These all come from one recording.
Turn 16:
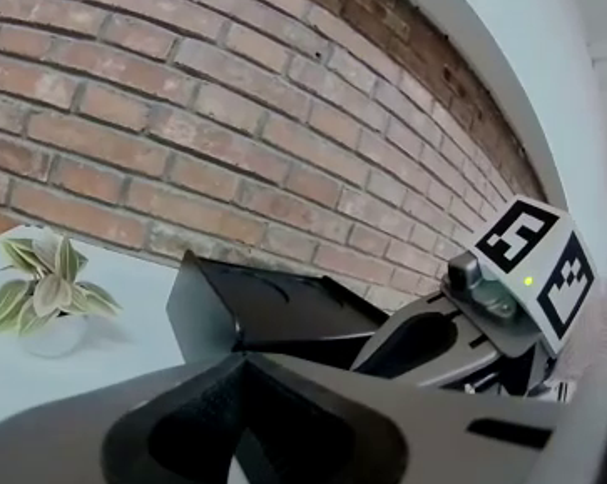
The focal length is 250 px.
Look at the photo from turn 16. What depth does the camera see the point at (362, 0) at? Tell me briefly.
Roughly 39.5 cm from the viewpoint.
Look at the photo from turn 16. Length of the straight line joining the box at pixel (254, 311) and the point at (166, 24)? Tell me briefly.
42.3 cm
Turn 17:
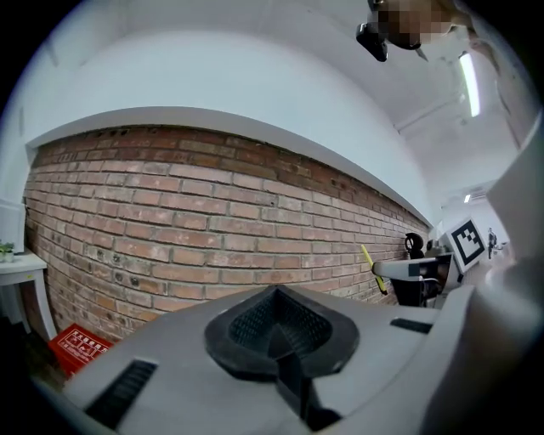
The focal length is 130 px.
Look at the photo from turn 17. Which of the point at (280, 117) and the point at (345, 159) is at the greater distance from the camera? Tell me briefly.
Probably the point at (345, 159).
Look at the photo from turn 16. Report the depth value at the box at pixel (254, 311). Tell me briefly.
Somewhere near 21.9 cm.
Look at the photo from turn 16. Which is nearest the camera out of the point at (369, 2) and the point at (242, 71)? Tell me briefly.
The point at (242, 71), by the look of it.
